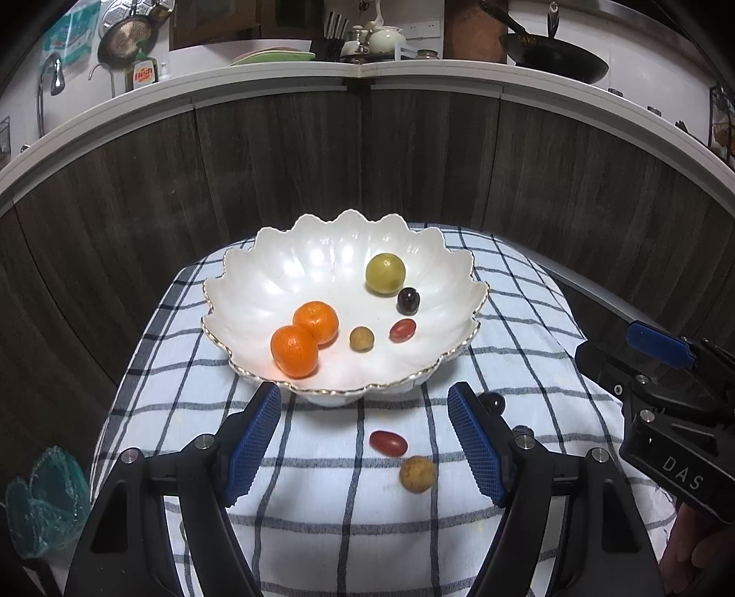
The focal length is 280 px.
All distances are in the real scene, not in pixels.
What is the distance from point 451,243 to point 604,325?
0.413 metres

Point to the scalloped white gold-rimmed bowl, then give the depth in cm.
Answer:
[257, 275], 32.2 cm

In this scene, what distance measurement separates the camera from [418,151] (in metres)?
0.587

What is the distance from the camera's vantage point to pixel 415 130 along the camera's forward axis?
1.827 feet

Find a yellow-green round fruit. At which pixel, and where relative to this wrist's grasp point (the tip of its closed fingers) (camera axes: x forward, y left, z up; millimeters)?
(385, 273), offset (182, -24, 78)

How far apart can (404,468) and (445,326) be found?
14.8cm

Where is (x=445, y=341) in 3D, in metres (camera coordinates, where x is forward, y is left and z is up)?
(0.250, -0.074, -0.027)

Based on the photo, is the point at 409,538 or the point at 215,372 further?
the point at 215,372

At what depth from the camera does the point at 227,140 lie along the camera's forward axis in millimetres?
434

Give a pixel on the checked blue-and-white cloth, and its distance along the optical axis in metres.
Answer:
(298, 528), 0.151 metres

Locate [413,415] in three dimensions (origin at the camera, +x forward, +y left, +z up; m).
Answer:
(0.226, -0.041, -0.087)

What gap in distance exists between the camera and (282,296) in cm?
33.1

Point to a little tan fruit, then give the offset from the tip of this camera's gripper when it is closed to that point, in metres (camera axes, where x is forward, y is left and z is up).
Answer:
(361, 339), offset (0.131, 0.002, 0.010)

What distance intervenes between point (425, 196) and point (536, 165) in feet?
0.964

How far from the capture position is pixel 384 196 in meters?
0.734

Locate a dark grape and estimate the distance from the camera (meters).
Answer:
(408, 301), 0.299 meters

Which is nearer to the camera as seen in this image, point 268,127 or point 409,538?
point 409,538

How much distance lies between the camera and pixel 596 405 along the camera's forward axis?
0.202 meters

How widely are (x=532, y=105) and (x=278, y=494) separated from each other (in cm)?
66.7

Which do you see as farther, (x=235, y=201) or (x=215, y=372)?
(x=235, y=201)

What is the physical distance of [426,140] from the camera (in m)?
0.553

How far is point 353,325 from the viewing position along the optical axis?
29.8 cm

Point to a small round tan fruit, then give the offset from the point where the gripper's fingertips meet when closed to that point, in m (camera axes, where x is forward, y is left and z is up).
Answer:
[417,475], offset (0.036, -0.037, -0.076)
